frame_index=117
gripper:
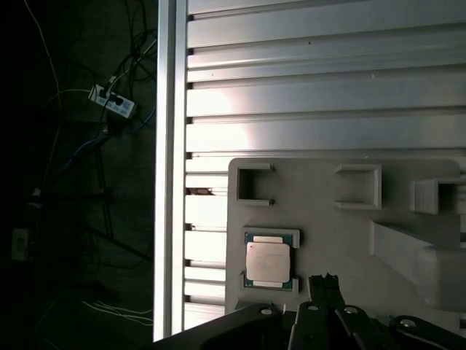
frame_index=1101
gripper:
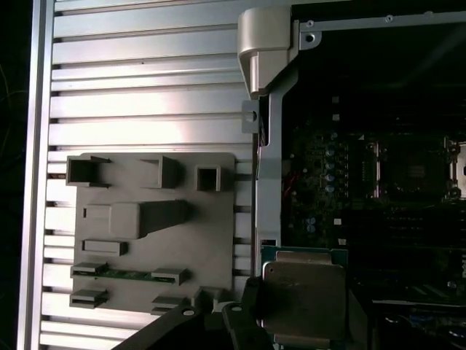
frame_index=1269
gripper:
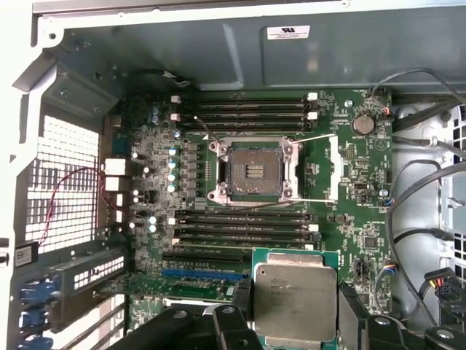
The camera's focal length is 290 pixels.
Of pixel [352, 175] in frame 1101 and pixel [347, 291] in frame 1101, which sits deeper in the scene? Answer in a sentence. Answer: Depth comparison of pixel [352, 175] in frame 1101 and pixel [347, 291] in frame 1101: the farther is pixel [352, 175] in frame 1101.
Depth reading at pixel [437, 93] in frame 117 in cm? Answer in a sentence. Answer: The distance between the camera and pixel [437, 93] in frame 117 comes out to 26.5 cm.
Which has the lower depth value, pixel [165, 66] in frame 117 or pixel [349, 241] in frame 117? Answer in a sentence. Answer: Measured from the camera, the closer of pixel [165, 66] in frame 117 and pixel [349, 241] in frame 117 is pixel [349, 241] in frame 117.
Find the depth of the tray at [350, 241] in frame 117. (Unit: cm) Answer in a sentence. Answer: In camera coordinates, the tray at [350, 241] in frame 117 has a depth of 27.6 cm.
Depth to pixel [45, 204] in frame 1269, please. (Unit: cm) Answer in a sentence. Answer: Pixel [45, 204] in frame 1269 sits 23.4 cm from the camera.
